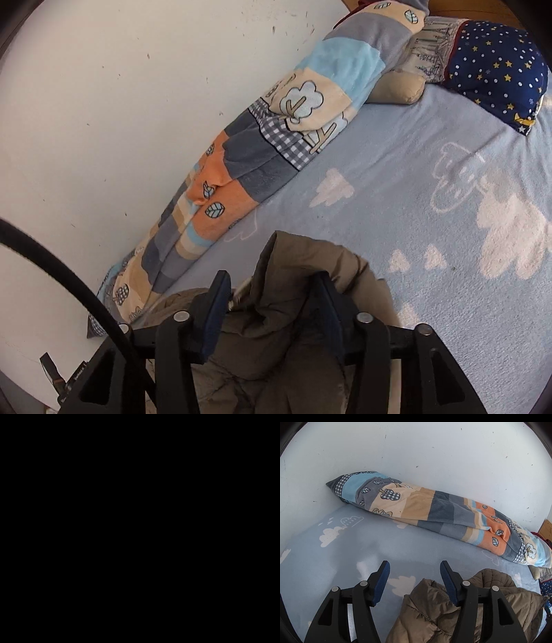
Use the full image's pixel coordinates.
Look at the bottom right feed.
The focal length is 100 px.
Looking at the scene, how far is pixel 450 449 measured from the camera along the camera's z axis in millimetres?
579

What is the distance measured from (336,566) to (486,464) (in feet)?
3.590

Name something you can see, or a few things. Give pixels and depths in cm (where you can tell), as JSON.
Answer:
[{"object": "rolled patchwork blanket", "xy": [433, 517], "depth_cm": 45.4}, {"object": "brown jacket", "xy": [433, 609]}]

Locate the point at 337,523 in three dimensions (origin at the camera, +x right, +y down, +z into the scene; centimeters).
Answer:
(-39.4, -6.2, 41.5)

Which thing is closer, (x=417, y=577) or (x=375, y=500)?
(x=417, y=577)

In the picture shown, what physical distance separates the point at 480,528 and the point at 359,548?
1.716 ft

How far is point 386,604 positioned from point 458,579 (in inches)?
8.76

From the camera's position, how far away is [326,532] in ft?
1.159

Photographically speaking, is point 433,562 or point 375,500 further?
point 375,500

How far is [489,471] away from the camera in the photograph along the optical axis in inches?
22.34

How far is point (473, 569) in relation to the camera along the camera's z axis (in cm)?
35.5

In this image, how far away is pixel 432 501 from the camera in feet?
1.566

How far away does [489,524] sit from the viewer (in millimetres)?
441

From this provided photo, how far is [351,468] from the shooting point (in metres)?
0.520

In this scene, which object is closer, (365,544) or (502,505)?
(365,544)

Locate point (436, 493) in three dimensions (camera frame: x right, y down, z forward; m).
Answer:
(0.144, -0.299, 0.696)

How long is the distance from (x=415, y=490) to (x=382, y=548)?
36.0 centimetres

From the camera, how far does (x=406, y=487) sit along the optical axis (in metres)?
0.551
